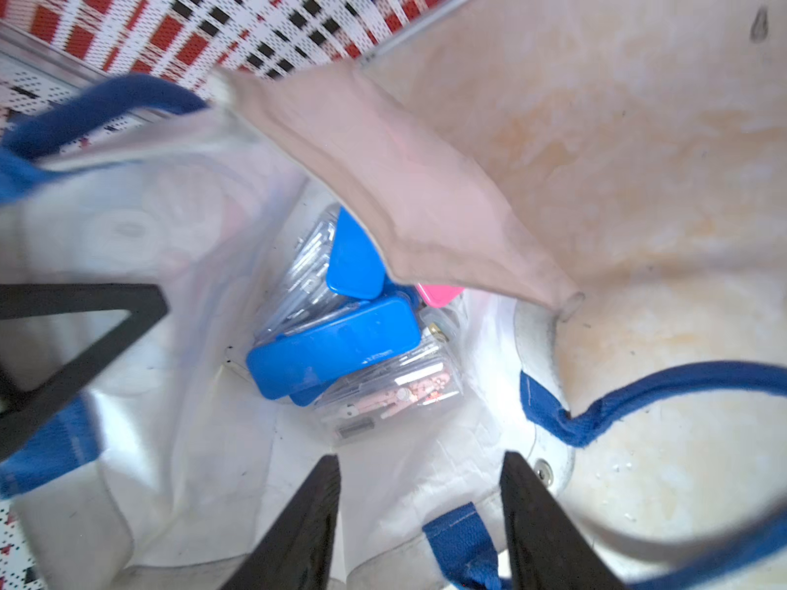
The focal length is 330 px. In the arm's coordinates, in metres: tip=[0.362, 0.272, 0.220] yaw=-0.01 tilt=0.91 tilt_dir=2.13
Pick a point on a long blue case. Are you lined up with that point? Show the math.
Long blue case: pixel (337, 347)
Going straight down, the gripper lands at: (560, 423)
Error right in the image ≈ -0.159 m
Error up in the image ≈ 0.055 m
Image right, in the arm's axes = (cos(yaw), sin(yaw)) = (cos(-0.01), sin(-0.01)) = (1.000, -0.010)
Image up, in the arm's axes = (-sin(yaw), cos(yaw)) = (0.010, 1.000)
Move = error right × image right + error up × image up = -0.159 × (1.000, -0.010) + 0.055 × (0.010, 1.000) = (-0.158, 0.057) m
New position = tip + move = (0.362, 0.272) + (-0.158, 0.057) = (0.204, 0.329) m
Length of the move = √((-0.158)² + 0.057²) = 0.168 m
Lined up (within 0.02 m)? 0.168 ≥ 0.02, so no
